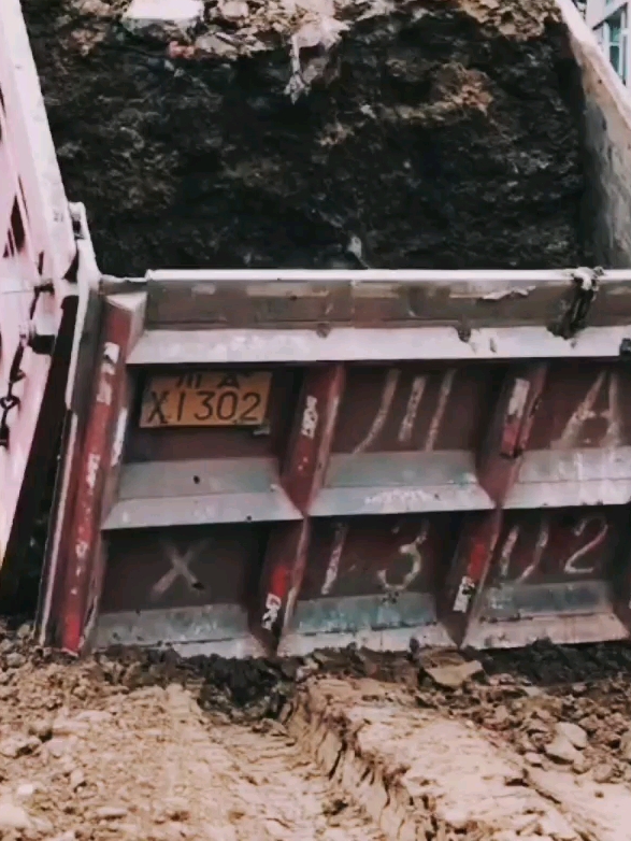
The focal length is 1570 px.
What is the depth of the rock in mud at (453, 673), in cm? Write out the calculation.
Opposite edges: (427, 678), (483, 670)
Physical size: about 15.7 cm
Size in the image = sqrt((483 - 427)^2 + (678 - 670)^2) = 57 px
Distance from the camera = focal length * physical size / size in the image = 1570 * 15.7 / 57 = 432.4 cm
